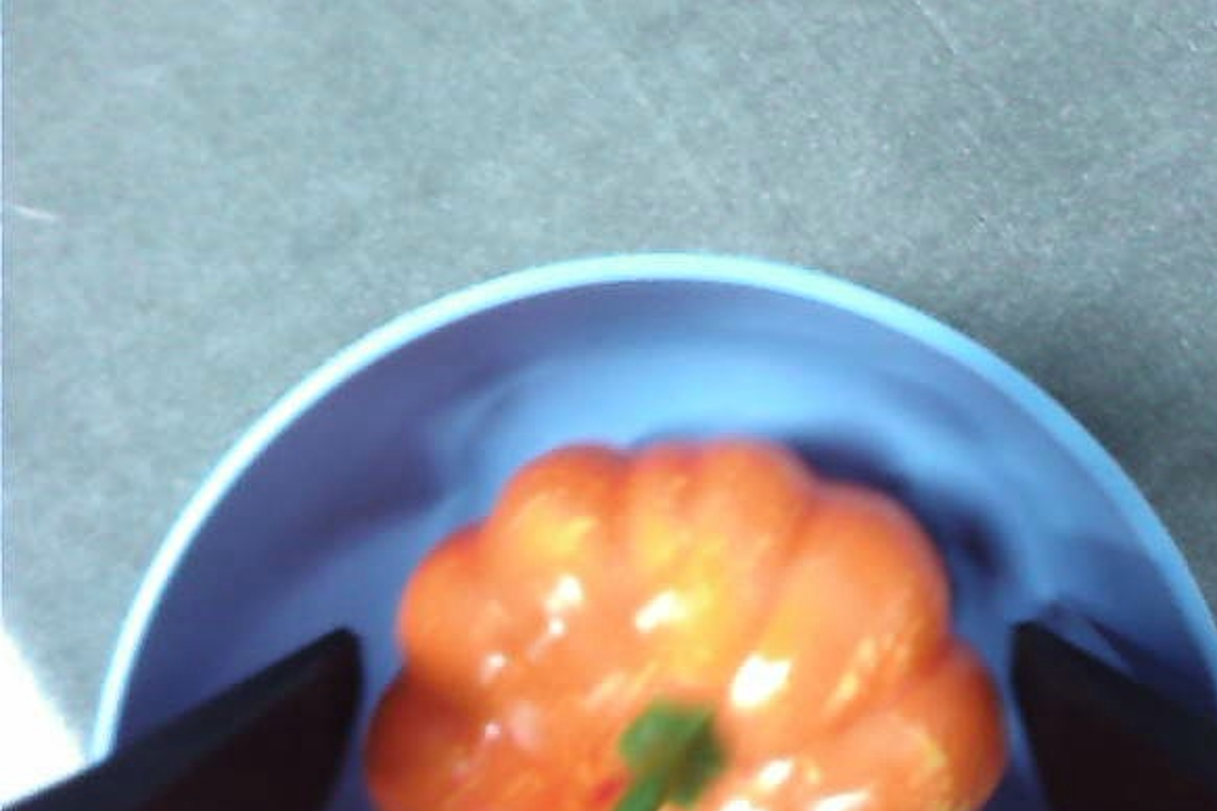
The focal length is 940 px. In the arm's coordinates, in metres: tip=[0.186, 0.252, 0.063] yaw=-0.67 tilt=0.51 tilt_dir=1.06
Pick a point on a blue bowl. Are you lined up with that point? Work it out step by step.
Blue bowl: at (270, 496)
Going straight down, the gripper lands at: (693, 655)
Gap right in the picture ≈ -0.053 m
Gap up in the picture ≈ 0.020 m
Picture right, in the arm's axes = (cos(yaw), sin(yaw)) = (cos(-0.67), sin(-0.67)) = (0.784, -0.621)
Picture up, in the arm's axes = (-sin(yaw), cos(yaw)) = (0.621, 0.784)
Move = gap right × picture right + gap up × picture up = -0.053 × (0.784, -0.621) + 0.020 × (0.621, 0.784) = (-0.029, 0.049) m
Goal = tip + move = (0.186, 0.252) + (-0.029, 0.049) = (0.157, 0.301) m
Distance to move = √((-0.029)² + 0.049²) = 0.057 m
Lined up (within 0.02 m)? 0.057 ≥ 0.02, so no
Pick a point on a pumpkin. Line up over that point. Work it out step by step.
Pumpkin: at (682, 697)
Going straight down, the gripper lands at: (693, 655)
Gap right in the picture ≈ 0.000 m
Gap up in the picture ≈ -0.003 m
Picture right, in the arm's axes = (cos(yaw), sin(yaw)) = (cos(-0.67), sin(-0.67)) = (0.784, -0.621)
Picture up, in the arm's axes = (-sin(yaw), cos(yaw)) = (0.621, 0.784)
Move = gap right × picture right + gap up × picture up = 0.000 × (0.784, -0.621) + (-0.003) × (0.621, 0.784) = (-0.002, -0.002) m
Goal = tip + move = (0.186, 0.252) + (-0.002, -0.002) = (0.184, 0.250) m
Distance to move = √((-0.002)² + (-0.002)²) = 0.003 m
Already lined up (within 0.02 m)? 0.003 < 0.02, so yes
